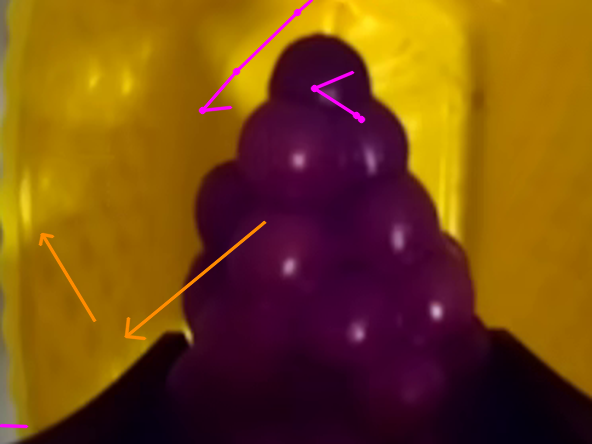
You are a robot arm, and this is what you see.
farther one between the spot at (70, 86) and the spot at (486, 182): spot at (486, 182)
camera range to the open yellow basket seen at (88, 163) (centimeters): 18.7
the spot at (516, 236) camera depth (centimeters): 23.7
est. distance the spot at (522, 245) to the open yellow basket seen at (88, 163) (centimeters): 16.5
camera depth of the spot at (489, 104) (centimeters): 25.0
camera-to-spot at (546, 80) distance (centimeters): 21.2
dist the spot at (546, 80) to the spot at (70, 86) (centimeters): 16.6
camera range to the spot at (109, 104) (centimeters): 19.8
